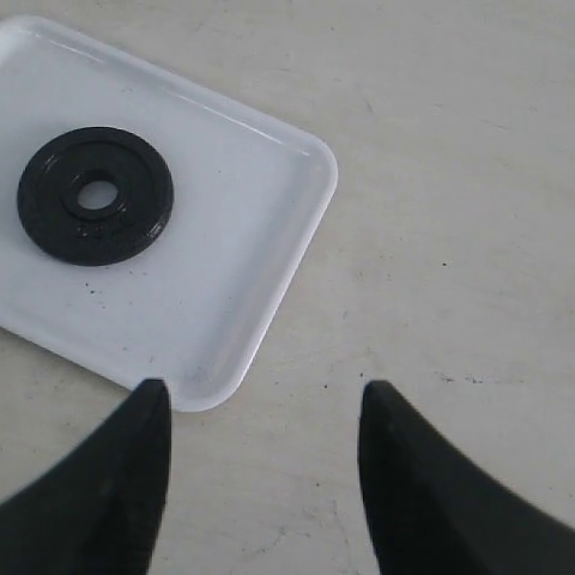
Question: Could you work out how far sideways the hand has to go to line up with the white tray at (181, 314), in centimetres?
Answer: Just about 5.3cm left.

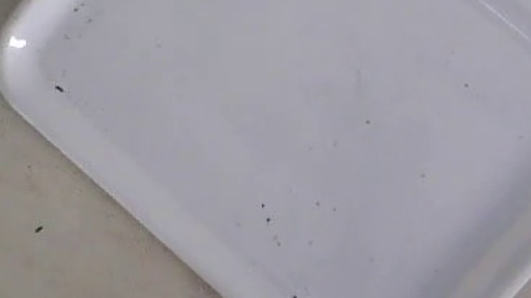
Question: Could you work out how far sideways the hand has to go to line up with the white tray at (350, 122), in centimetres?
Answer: Just about 4.3cm right.

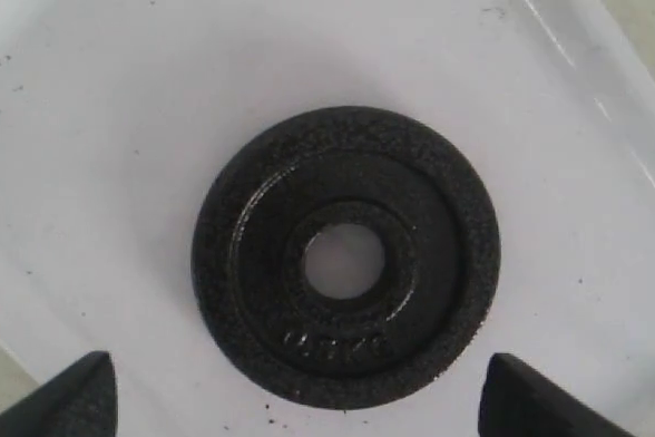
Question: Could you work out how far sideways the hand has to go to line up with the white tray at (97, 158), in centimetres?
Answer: Just about 6.0cm left.

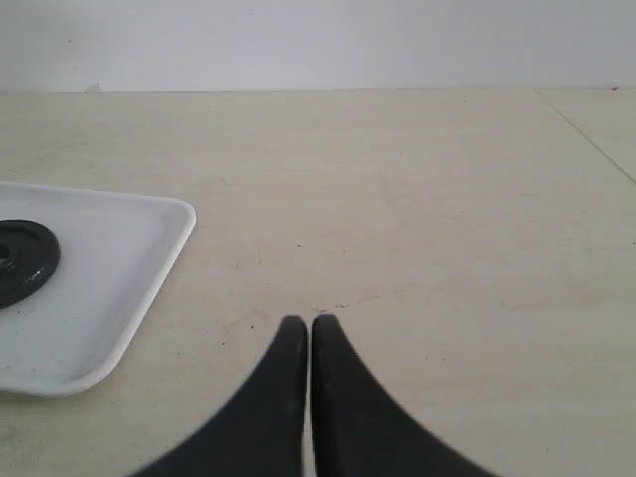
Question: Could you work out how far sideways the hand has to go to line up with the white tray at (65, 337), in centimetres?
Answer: Just about 16.0cm left.

